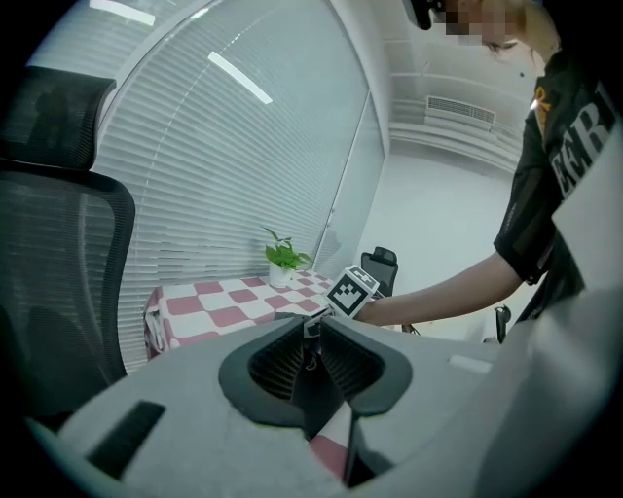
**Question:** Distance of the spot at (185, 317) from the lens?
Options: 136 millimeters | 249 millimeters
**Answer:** 249 millimeters

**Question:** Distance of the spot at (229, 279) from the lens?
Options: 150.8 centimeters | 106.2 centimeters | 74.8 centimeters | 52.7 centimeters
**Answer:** 52.7 centimeters

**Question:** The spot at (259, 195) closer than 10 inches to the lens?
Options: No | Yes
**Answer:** No

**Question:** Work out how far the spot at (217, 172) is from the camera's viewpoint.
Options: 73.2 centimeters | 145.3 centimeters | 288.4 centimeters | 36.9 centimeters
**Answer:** 36.9 centimeters

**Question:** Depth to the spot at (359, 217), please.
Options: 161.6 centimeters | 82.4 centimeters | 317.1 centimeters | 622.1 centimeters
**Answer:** 161.6 centimeters

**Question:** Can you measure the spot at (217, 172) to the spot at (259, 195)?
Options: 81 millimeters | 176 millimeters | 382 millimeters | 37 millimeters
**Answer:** 176 millimeters

